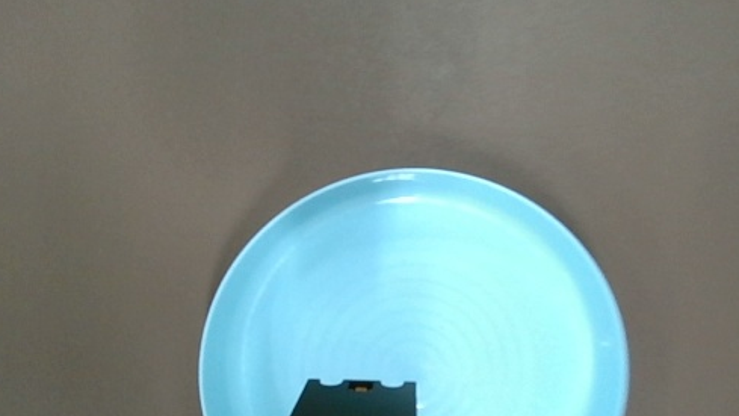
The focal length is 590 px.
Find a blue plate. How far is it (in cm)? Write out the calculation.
Location: (435, 280)
Edge pixels: (209, 312), (627, 383)
Size in pixels = √((627 - 209)² + (383 - 312)²) = 424 px
True size ≈ 18.4 cm
Depth = focal length × true size / size in pixels = 590 × 18.4 / 424 = 25.6 cm
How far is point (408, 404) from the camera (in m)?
0.136
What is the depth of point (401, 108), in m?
0.251
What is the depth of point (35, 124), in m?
0.251
